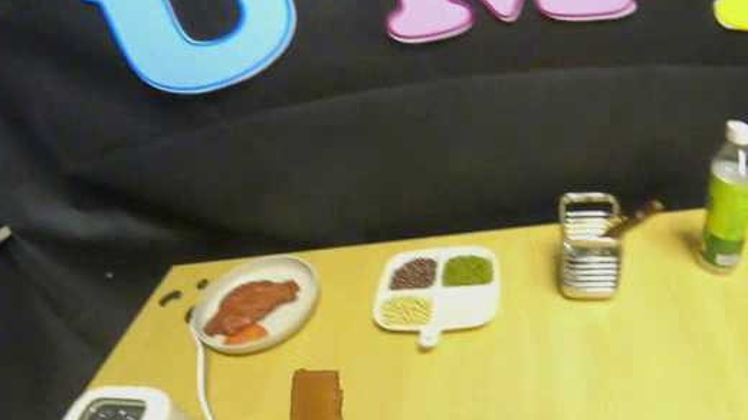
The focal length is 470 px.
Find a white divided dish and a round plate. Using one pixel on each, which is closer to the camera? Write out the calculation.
White divided dish: at (461, 307), depth ≈ 54.2 cm
Round plate: at (282, 268), depth ≈ 73.2 cm
Depths: 54.2 < 73.2
Closer: white divided dish
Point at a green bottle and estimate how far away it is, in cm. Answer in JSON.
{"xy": [717, 225], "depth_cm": 41.5}
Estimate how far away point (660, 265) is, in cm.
49.6
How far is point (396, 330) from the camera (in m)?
0.557
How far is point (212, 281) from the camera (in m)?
0.789
